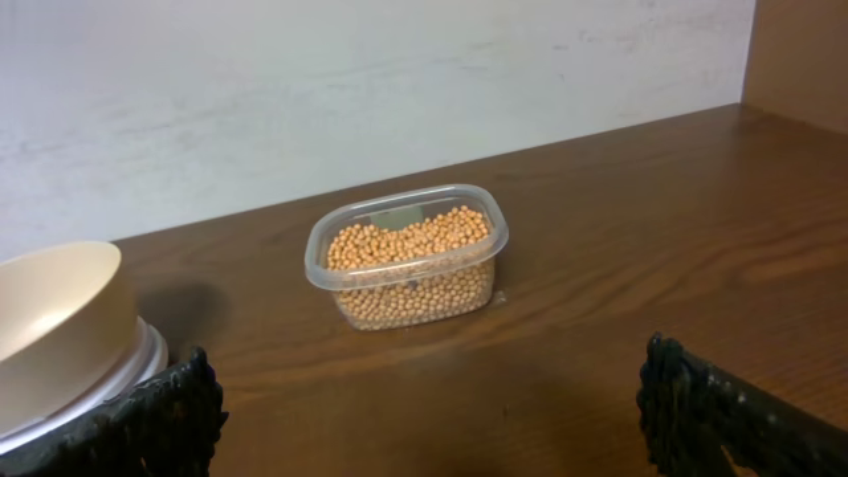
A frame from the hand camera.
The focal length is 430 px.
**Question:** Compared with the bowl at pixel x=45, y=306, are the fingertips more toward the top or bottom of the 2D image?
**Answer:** Bottom.

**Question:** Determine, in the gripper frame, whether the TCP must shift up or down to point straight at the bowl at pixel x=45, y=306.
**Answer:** down

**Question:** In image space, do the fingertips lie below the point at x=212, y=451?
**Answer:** No.

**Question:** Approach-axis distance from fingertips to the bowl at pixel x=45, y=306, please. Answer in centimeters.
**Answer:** 23

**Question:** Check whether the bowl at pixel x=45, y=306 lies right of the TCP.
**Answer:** No.

